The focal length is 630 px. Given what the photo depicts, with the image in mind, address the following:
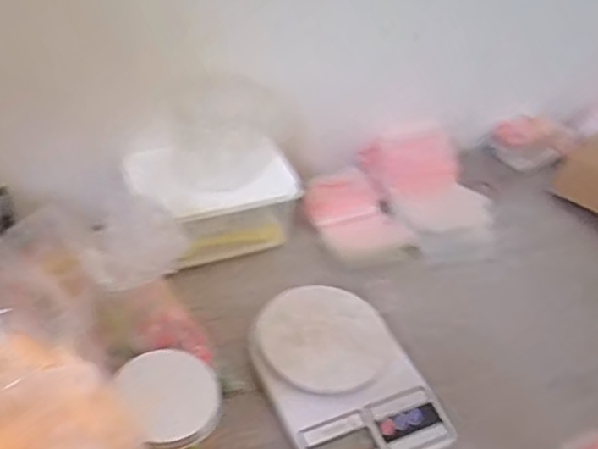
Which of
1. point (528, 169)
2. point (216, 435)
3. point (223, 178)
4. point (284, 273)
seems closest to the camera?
point (216, 435)

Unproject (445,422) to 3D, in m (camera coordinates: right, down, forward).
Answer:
(0.144, 0.195, 0.615)

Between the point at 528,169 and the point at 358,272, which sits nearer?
the point at 358,272

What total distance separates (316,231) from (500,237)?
0.783 ft

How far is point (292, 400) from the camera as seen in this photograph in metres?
0.597

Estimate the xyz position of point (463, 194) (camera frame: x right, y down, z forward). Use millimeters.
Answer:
(217, -38, 858)

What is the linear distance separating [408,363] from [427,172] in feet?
0.999

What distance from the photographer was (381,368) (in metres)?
0.631

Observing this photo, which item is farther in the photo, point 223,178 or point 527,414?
point 223,178

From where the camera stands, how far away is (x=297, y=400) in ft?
1.962

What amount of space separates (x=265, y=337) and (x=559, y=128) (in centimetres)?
63.0

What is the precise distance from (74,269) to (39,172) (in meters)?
0.177

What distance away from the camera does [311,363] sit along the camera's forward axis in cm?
61.5

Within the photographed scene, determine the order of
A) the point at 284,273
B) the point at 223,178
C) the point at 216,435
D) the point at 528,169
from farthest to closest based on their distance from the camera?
the point at 528,169 → the point at 284,273 → the point at 223,178 → the point at 216,435

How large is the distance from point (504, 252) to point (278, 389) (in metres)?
0.388

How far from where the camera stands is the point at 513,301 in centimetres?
79.4

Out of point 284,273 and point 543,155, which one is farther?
point 543,155

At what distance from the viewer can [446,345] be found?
0.705 m

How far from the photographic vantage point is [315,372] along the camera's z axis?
0.612 m

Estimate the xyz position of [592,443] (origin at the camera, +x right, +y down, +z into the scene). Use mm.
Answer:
(265, 198, 573)

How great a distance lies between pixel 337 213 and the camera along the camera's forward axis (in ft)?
2.741

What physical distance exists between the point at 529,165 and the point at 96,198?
64.3 cm

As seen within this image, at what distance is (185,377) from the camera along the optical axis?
50.5 cm
